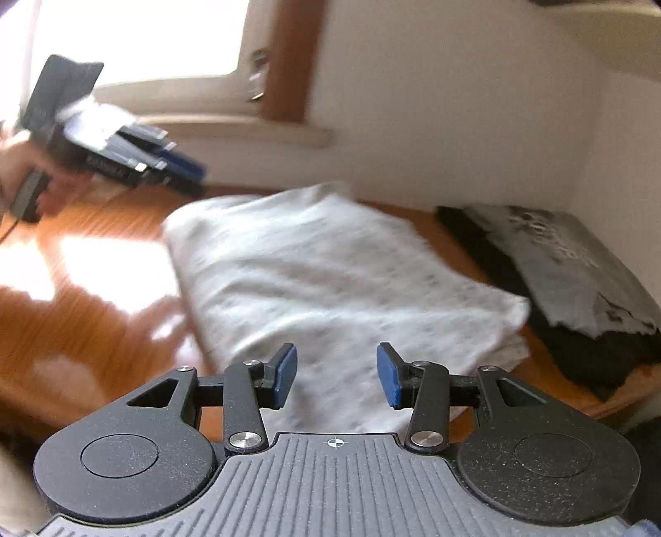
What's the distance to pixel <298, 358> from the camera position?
~18.8 centimetres.
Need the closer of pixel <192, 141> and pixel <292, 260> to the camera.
Pixel <292, 260>.
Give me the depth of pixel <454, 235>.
~47.2 centimetres.
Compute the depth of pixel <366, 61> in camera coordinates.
~38.9 centimetres.
